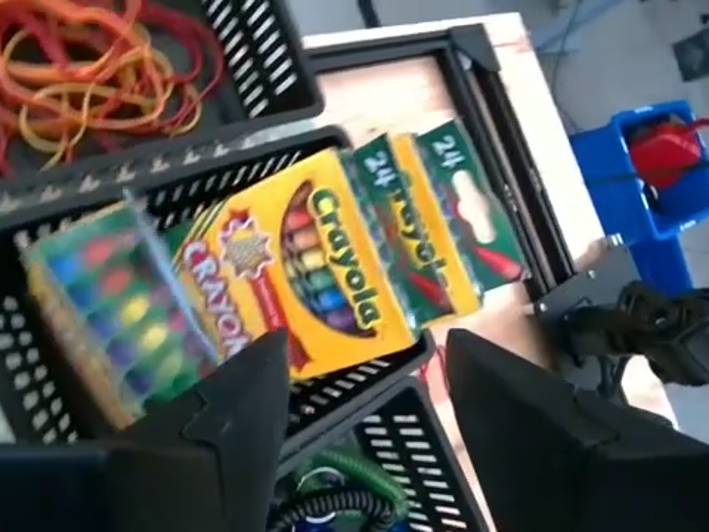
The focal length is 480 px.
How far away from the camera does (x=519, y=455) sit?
75 millimetres

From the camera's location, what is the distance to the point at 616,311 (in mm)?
509

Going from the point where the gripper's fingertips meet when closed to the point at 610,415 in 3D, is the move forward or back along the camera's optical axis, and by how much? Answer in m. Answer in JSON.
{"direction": "back", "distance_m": 0.044}

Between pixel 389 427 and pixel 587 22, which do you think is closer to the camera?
pixel 389 427

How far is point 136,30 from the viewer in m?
0.222

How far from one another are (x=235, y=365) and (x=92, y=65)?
187 mm

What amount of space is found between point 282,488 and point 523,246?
431 mm

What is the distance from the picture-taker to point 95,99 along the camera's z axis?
0.681 feet

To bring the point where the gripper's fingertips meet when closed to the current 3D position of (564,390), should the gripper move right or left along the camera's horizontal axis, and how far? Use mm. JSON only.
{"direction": "right", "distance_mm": 28}

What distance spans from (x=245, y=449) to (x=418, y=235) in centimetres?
12.2

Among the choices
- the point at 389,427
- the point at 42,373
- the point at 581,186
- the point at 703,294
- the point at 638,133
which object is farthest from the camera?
the point at 638,133

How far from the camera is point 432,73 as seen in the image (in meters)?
0.549

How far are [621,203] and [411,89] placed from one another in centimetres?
145.8

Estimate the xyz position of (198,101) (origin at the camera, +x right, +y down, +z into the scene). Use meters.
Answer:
(-0.077, -0.081, 0.231)

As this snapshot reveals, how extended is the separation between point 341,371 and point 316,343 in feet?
0.130

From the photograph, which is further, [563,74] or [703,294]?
[563,74]

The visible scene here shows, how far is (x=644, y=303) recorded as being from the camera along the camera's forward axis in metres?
0.484

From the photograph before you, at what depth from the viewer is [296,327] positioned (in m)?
0.171

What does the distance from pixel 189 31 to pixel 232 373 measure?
21.6 cm

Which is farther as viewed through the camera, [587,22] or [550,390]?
[587,22]

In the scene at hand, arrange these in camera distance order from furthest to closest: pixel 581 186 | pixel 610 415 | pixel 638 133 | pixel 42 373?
pixel 638 133 > pixel 581 186 > pixel 42 373 > pixel 610 415

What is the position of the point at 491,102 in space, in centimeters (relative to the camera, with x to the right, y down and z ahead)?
(16.3, -19.6, 58.4)

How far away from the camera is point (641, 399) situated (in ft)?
2.078

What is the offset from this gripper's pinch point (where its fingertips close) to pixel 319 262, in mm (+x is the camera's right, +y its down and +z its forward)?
(-16, -21, 56)

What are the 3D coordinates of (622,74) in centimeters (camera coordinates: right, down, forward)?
(132.5, -94.8, 244.0)

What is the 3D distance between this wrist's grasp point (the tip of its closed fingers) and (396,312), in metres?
0.053

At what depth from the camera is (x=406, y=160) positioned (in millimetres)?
176
